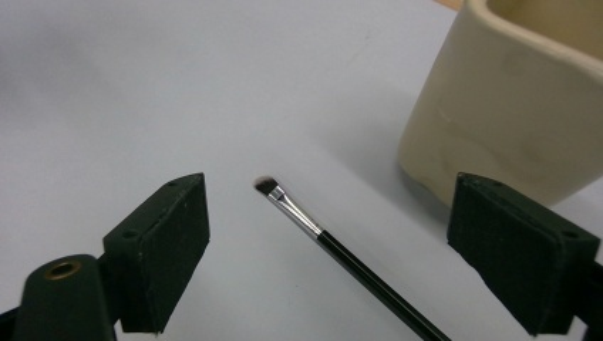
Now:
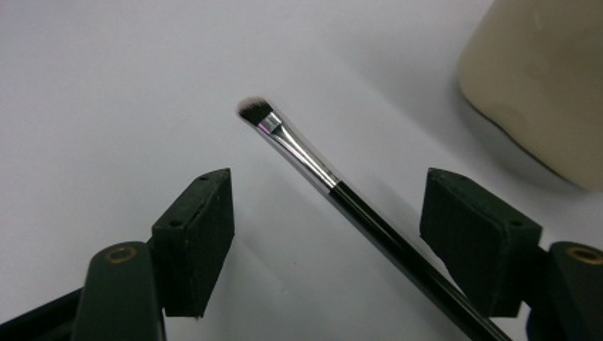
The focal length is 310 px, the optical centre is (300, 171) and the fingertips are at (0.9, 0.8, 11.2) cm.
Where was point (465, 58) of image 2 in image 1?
[400, 148]
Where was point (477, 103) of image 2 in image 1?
[412, 175]
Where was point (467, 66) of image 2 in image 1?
[401, 152]
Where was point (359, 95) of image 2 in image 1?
[334, 171]
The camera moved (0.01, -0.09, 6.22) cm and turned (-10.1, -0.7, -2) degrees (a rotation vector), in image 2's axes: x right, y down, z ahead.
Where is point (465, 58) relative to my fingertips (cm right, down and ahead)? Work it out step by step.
In image 1: (400, 148)
Lens distortion: small
With the camera's turn undone = (400, 148) rotated by (10.1, 0.7, 2) degrees = (409, 95)
Disparity in x = 409 − 465 = -56 px
Pixels from centre = 409 − 300 = 109 px
Depth = (focal length × move right − pixels from centre × move ahead) / disparity = (310 × 0.01 − 109 × 6.22) / (-56) = (3.1 − 677.98) / (-56) = -674.88 / (-56) = 12.1 cm
Right of the camera = (x − centre x) × depth / focal length = (465 − 300) × 12.1 / 310 = 6.4 cm
Down from the camera = (y − centre y) × depth / focal length = (58 − 171) × 12.1 / 310 = -4.4 cm
Offset = (right, down, depth) − fingertips = (6.4, -4.4, 12.1) − (0.9, 0.8, 11.2) = (5.5, -5.2, 0.9) cm
Between the fingers? no
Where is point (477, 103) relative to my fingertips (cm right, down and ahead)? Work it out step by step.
In image 1: (412, 175)
Lens distortion: small
With the camera's turn undone = (412, 175) rotated by (10.1, 0.7, 2) degrees = (418, 124)
Disparity in x = 418 − 477 = -59 px
Pixels from centre = 418 − 300 = 118 px
Depth = (focal length × move right − pixels from centre × move ahead) / disparity = (310 × 0.01 − 118 × 6.22) / (-59) = (3.1 − 733.96) / (-59) = -730.86 / (-59) = 12.4 cm
Right of the camera = (x − centre x) × depth / focal length = (477 − 300) × 12.4 / 310 = 7.1 cm
Down from the camera = (y − centre y) × depth / focal length = (103 − 171) × 12.4 / 310 = -2.7 cm
Offset = (right, down, depth) − fingertips = (7.1, -2.7, 12.4) − (0.9, 0.8, 11.2) = (6.2, -3.5, 1.2) cm
Between the fingers? no
